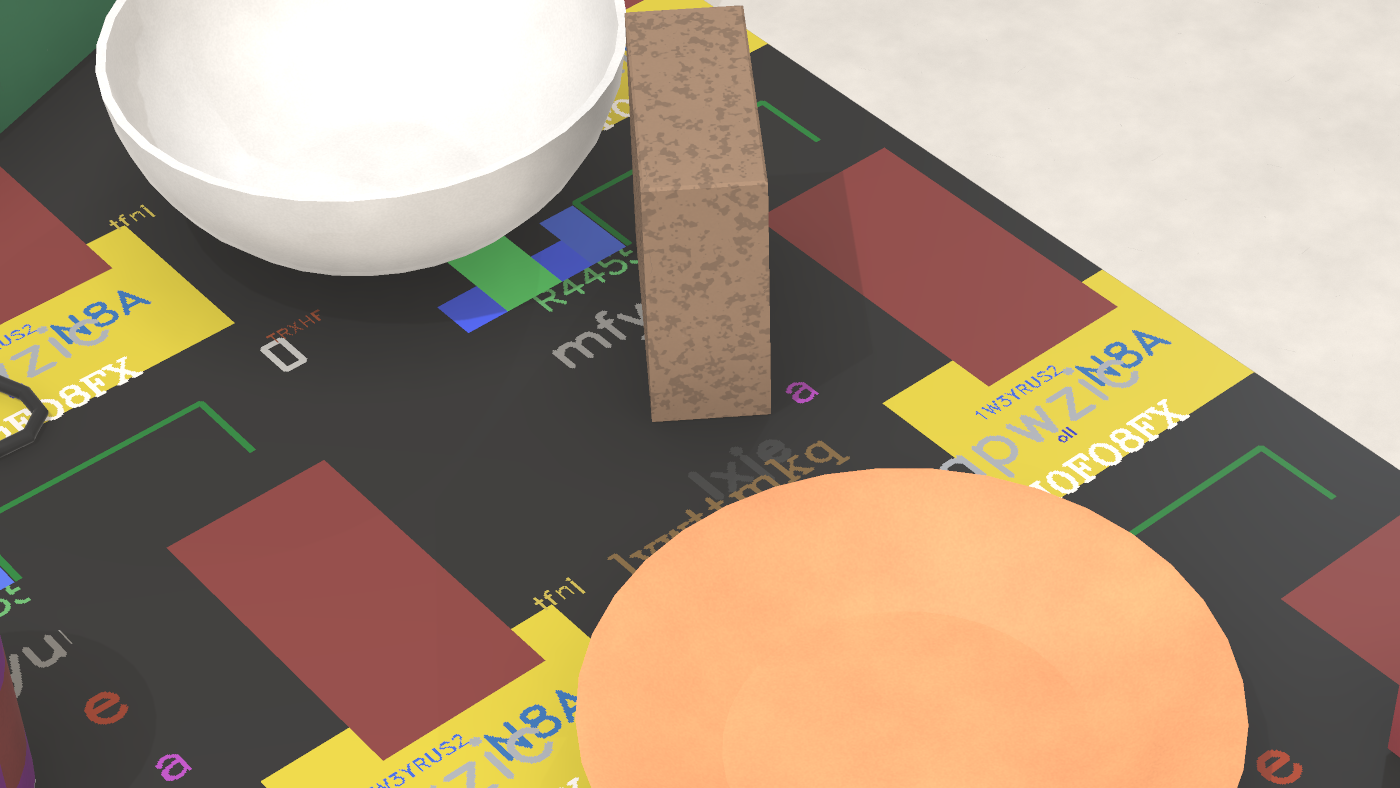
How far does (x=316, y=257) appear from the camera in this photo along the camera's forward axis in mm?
923

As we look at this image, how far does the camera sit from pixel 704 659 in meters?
0.835

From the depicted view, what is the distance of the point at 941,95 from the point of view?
255.1 cm

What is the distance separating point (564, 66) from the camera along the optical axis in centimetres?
100.1

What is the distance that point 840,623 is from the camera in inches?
33.47

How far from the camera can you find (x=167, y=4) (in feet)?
3.263

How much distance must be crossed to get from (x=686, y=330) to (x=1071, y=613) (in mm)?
139

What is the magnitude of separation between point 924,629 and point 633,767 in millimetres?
98

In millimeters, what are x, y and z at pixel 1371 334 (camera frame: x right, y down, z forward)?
(499, -44, 2322)

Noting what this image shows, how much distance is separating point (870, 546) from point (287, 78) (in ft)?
0.932

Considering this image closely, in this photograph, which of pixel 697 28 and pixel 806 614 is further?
pixel 697 28

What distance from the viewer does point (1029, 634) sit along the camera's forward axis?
84.4cm

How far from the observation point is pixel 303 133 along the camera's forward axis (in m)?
1.015

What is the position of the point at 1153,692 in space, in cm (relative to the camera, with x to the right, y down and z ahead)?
(11.9, 7.8, 81.8)

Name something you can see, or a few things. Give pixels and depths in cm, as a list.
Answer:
- bowl (360, 118): 102.1 cm

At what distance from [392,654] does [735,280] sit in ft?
0.468

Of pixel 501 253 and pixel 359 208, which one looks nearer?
pixel 359 208

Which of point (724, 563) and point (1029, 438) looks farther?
point (1029, 438)
